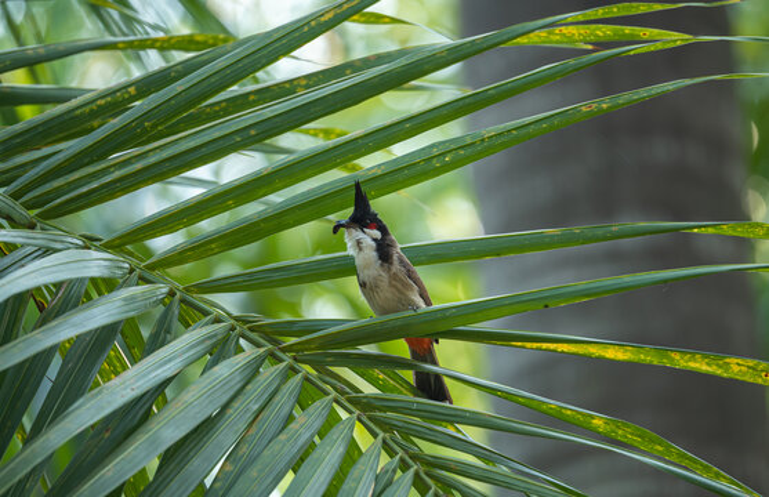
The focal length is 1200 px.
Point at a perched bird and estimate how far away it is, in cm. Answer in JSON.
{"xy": [390, 283], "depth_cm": 108.2}
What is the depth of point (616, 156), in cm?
120.9
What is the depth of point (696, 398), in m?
1.126
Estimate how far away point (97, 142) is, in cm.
78.6
